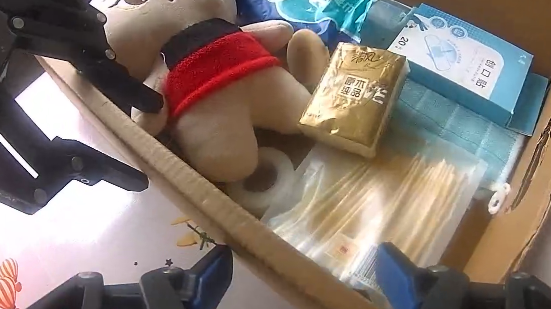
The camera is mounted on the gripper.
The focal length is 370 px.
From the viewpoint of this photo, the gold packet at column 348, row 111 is 24.0 cm away.
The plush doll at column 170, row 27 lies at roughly 24.8 cm from the camera.
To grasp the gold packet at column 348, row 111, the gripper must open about 5.3 cm.
